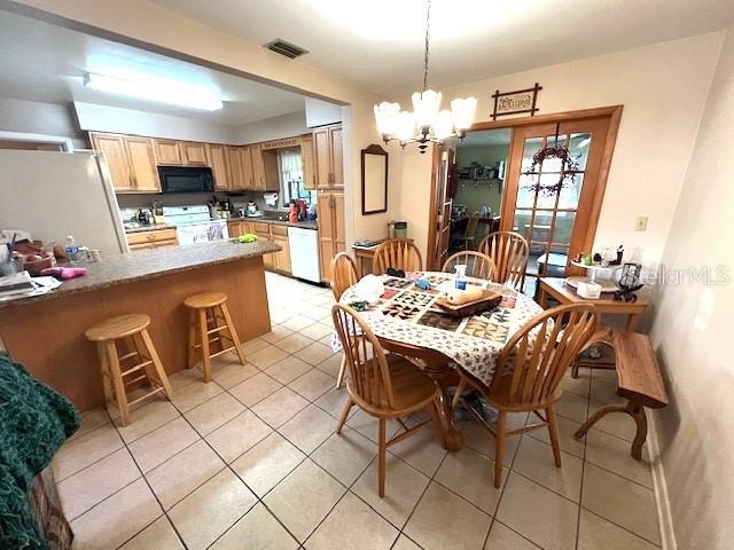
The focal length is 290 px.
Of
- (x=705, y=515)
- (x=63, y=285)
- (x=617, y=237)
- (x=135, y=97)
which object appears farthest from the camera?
(x=135, y=97)

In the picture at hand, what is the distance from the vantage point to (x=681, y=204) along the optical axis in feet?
6.93

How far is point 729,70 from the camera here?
5.76 ft

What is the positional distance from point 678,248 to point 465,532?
2.27 m

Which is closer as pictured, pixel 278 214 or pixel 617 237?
pixel 617 237

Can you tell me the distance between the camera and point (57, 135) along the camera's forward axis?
146 inches

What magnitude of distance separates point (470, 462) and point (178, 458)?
1599 mm

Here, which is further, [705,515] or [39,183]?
[39,183]

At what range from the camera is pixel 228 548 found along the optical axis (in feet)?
3.96

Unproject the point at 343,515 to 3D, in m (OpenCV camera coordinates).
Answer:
(-0.11, 1.09, 1.33)

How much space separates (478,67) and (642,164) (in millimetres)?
1555

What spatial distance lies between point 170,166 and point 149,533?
481 cm

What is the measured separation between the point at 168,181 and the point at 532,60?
4910mm

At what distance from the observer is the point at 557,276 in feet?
9.89

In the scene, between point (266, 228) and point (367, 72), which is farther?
point (266, 228)

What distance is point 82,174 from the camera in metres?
2.70

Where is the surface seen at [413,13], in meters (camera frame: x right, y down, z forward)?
(0.28, -1.60, 1.78)

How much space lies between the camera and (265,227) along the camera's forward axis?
15.6 ft

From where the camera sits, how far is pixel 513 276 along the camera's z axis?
2537mm

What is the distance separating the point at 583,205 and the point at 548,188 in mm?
332

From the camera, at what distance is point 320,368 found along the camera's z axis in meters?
2.39

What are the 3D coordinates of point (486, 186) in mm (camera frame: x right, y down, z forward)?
(2827, -2097, 6875)

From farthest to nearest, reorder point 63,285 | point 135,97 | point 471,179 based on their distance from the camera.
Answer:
point 471,179, point 135,97, point 63,285
